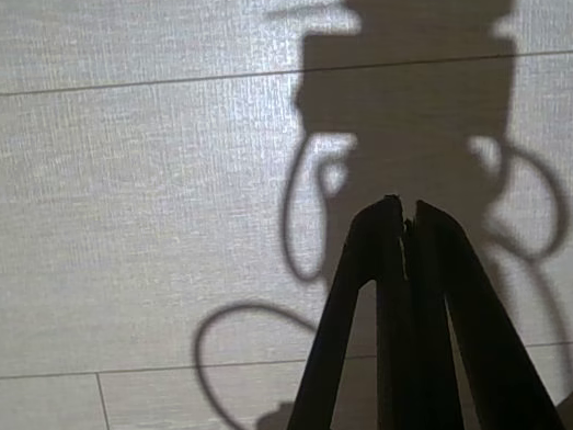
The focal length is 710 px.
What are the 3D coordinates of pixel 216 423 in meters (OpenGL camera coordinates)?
(-0.050, -0.152, -0.516)

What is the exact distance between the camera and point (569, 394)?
48.7 centimetres

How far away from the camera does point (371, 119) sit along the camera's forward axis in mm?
452

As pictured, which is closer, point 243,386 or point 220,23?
point 220,23

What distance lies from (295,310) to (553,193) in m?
0.189

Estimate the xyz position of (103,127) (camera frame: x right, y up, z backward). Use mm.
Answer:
(-115, 55, -468)

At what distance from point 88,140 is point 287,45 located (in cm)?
14.2

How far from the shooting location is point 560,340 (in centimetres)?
47.8

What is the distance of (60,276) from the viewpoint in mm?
496

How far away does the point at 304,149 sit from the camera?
1.510ft

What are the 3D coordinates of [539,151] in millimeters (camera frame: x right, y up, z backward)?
(162, 40, -447)

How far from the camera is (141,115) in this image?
0.464 meters

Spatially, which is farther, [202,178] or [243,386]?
[243,386]

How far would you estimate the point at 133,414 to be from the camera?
0.520 m

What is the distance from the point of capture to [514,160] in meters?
0.450

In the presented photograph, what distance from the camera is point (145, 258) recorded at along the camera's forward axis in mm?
487

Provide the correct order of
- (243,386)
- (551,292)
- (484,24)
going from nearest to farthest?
(484,24), (551,292), (243,386)

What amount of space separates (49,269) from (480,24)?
323 mm

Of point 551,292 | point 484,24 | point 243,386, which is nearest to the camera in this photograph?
point 484,24

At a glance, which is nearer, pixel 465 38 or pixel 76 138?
pixel 465 38

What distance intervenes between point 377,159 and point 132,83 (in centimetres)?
16.1

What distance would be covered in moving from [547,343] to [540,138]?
14.4 centimetres

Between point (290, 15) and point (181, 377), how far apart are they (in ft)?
0.845
